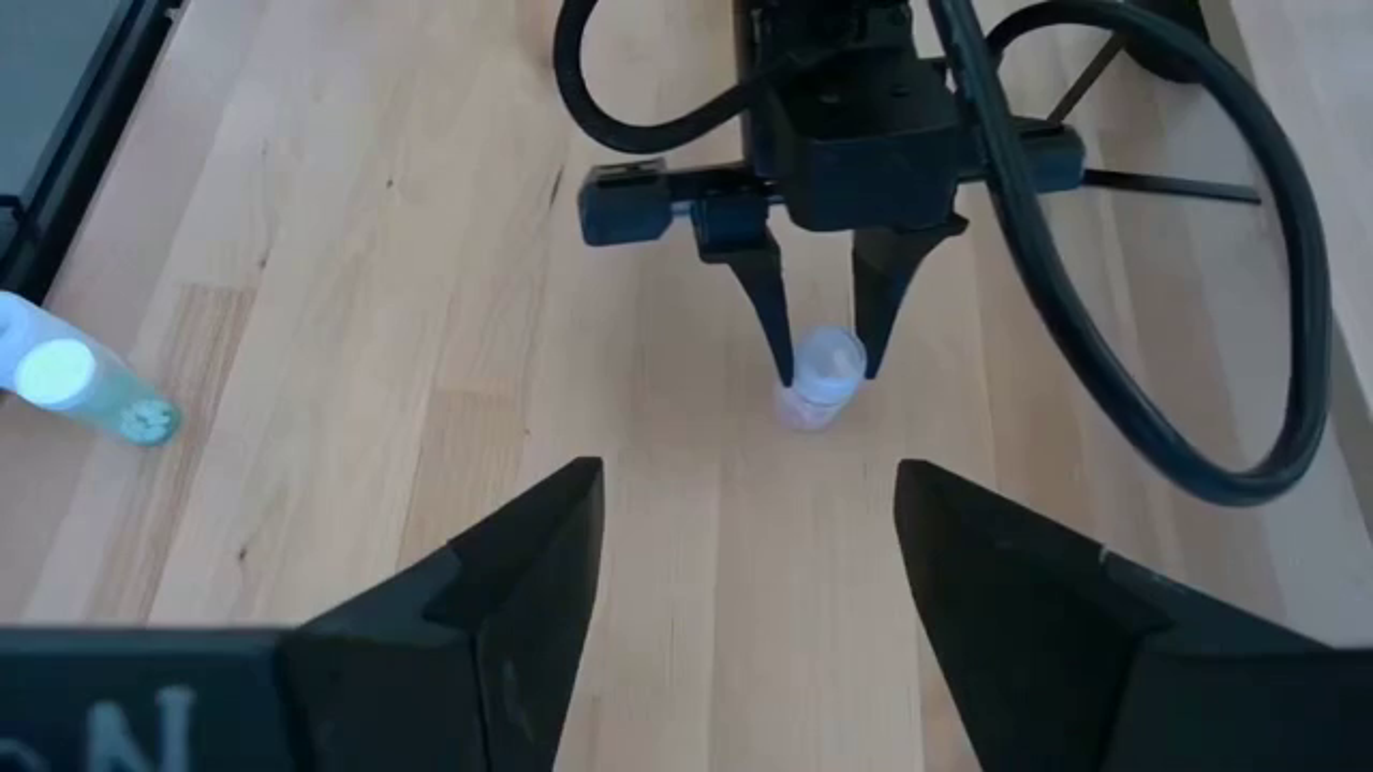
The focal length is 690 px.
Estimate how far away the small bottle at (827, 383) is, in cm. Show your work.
True size: about 2.6 cm
Edges: (795, 367), (850, 395)
Apparent size = sqrt((850 - 795)^2 + (395 - 367)^2) = 62 px
Distance from the camera = focal length * true size / apparent size = 690 * 2.6 / 62 = 28.9 cm
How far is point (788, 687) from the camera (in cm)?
30.0
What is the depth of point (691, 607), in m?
0.307
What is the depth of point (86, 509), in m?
0.295
